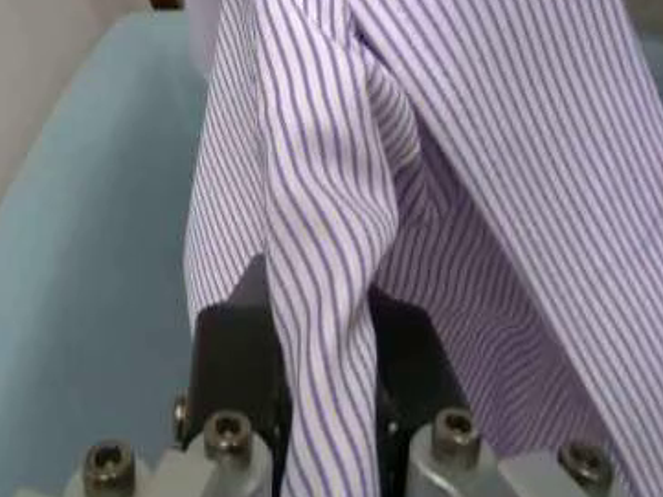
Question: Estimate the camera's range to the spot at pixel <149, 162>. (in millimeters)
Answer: The spot at pixel <149, 162> sits about 678mm away.

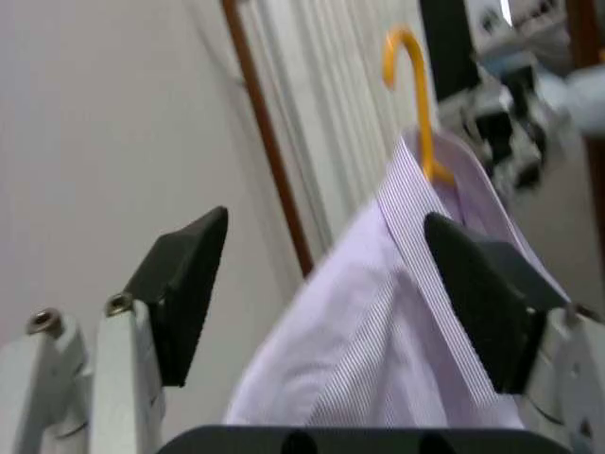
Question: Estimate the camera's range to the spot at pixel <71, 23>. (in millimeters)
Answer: The spot at pixel <71, 23> sits about 488mm away.

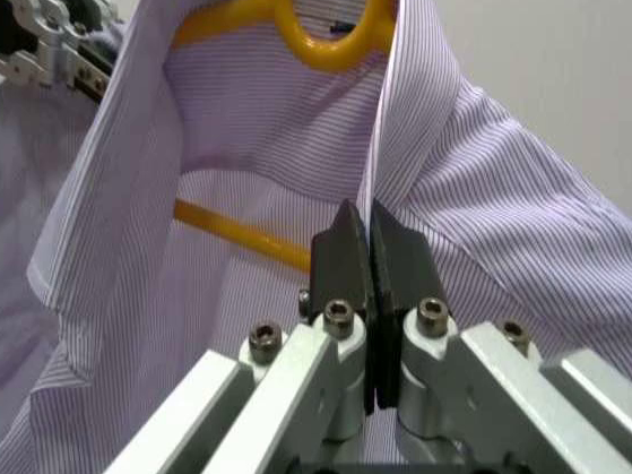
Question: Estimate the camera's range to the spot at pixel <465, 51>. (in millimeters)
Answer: The spot at pixel <465, 51> sits about 545mm away.

